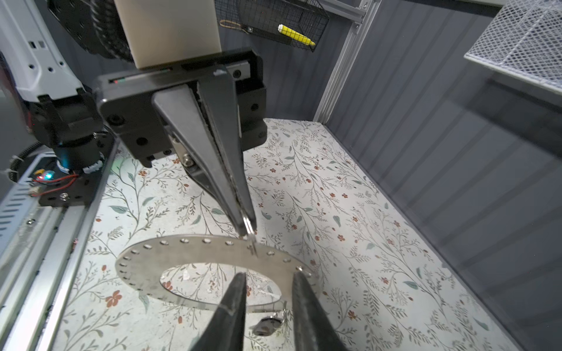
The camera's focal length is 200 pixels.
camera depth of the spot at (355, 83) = 75.5 cm.
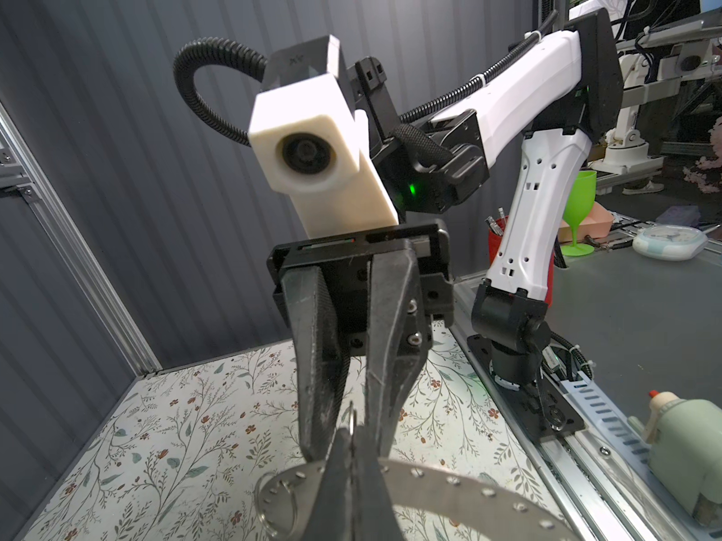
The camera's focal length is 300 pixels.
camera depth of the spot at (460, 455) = 39.2 cm.
